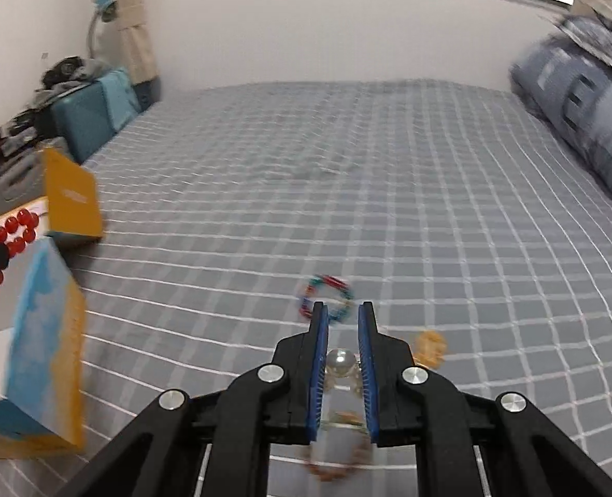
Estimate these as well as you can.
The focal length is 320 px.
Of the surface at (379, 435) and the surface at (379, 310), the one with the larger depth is the surface at (379, 310).
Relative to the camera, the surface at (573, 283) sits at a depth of 312 mm.
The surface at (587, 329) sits 255 mm from the camera.
